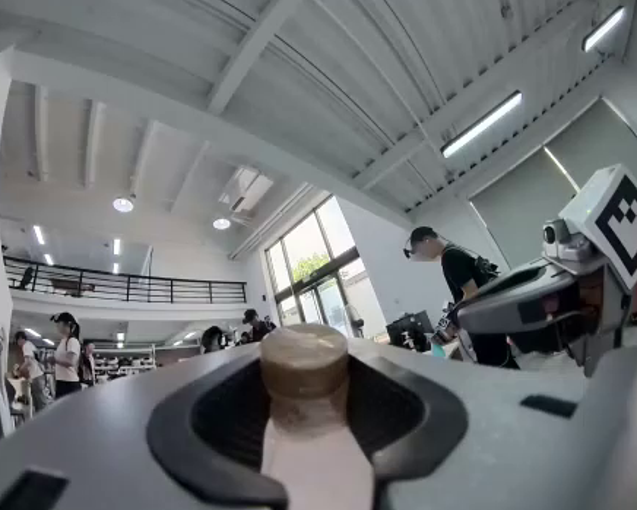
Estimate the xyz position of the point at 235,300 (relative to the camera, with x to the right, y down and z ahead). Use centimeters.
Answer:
(-284.7, 160.7, 732.2)

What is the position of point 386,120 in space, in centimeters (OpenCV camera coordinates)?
(74.2, -141.8, 206.3)

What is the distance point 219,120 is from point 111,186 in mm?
6295

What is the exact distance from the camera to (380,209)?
3234mm

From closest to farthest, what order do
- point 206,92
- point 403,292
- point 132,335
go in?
1. point 206,92
2. point 403,292
3. point 132,335

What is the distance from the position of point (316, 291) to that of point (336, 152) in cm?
441.4

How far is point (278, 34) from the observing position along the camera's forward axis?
1064 mm

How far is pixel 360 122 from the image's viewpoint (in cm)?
199.4

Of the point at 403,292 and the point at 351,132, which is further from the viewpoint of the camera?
the point at 403,292

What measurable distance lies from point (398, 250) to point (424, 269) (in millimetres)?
659

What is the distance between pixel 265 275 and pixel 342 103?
6.189 meters

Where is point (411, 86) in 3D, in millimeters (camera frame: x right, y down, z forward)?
(933, -1616, 1730)

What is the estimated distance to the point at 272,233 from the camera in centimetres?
712.6

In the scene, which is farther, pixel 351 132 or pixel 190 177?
pixel 190 177

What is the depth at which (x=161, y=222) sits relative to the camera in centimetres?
608.5

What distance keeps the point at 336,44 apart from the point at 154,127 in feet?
16.024

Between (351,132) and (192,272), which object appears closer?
(351,132)

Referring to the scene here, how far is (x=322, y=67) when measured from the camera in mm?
1388

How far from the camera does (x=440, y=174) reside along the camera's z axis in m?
3.416

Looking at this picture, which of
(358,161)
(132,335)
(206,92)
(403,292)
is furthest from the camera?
(132,335)

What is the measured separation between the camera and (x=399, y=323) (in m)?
3.553

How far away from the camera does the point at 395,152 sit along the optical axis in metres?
2.415

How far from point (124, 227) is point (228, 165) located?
3655 millimetres
